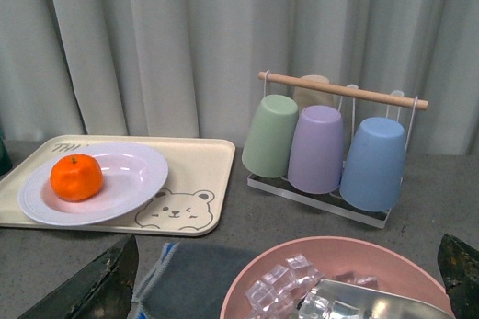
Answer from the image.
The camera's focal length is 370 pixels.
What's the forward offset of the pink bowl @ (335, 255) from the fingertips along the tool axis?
20 cm from the fingertips.
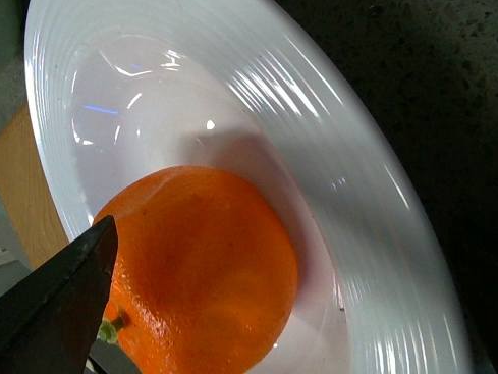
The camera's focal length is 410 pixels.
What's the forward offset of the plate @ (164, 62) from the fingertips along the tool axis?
6 cm from the fingertips.
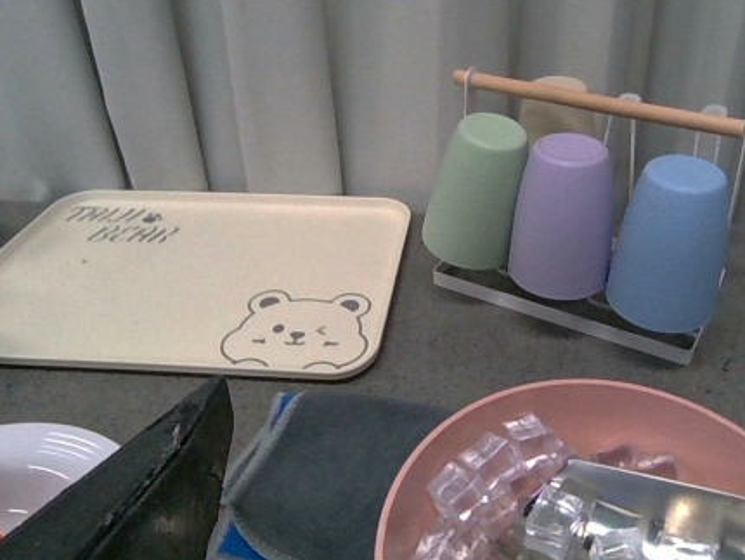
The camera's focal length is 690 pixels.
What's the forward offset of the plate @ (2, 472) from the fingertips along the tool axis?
21 cm from the fingertips.
